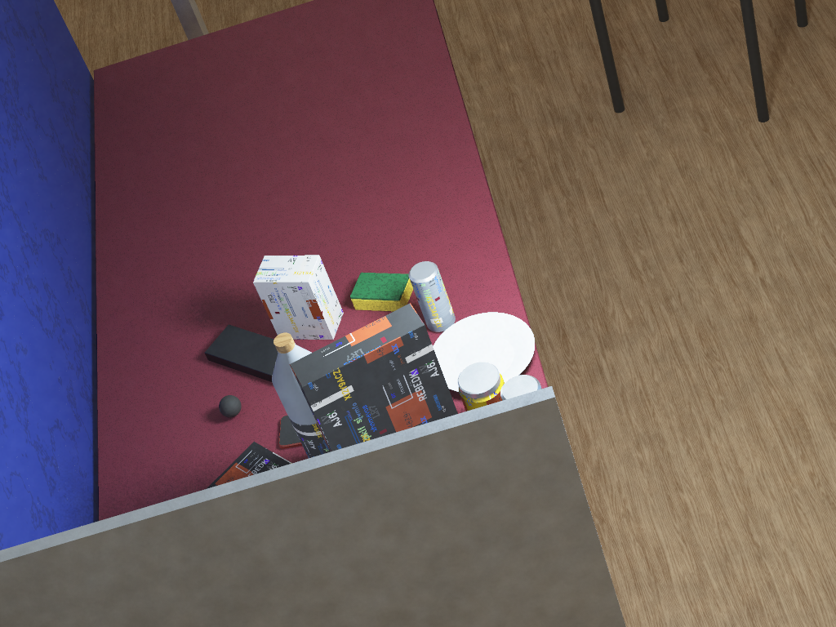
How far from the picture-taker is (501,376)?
269.6 centimetres

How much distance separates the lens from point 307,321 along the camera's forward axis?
297.9 centimetres

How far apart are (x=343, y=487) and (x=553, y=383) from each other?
156.6 centimetres

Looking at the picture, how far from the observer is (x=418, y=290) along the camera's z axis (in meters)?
2.87

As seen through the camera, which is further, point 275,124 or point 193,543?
point 275,124

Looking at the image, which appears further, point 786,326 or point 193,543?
point 786,326

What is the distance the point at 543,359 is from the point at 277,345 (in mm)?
1244

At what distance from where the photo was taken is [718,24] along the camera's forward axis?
4389 mm

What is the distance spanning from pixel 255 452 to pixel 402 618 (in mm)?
590

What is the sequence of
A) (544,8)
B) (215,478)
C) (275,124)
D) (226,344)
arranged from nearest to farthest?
(215,478), (226,344), (275,124), (544,8)

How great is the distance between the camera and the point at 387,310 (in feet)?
9.88

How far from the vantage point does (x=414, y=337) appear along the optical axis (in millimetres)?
2533

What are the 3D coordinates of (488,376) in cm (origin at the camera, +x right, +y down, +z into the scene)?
(11.5, 10.3, 267.8)

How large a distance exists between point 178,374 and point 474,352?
1.868 ft

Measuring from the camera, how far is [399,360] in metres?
2.55

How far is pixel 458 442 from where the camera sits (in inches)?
83.02

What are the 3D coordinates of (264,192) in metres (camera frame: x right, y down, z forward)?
(-0.314, -0.247, 3.359)
